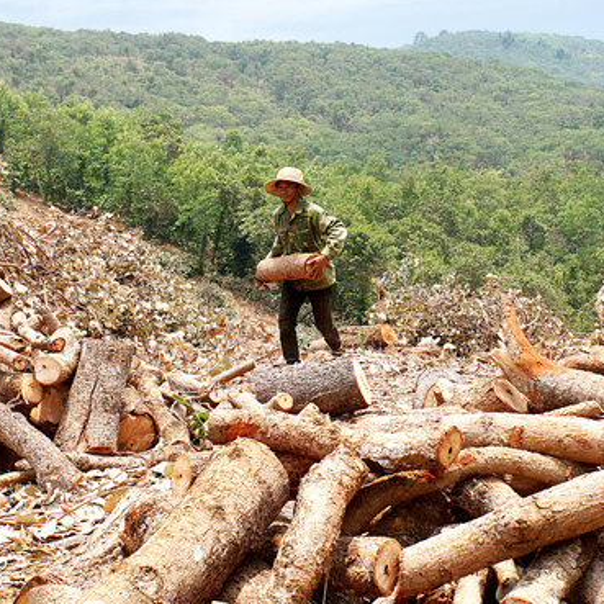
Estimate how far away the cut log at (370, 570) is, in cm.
261.1
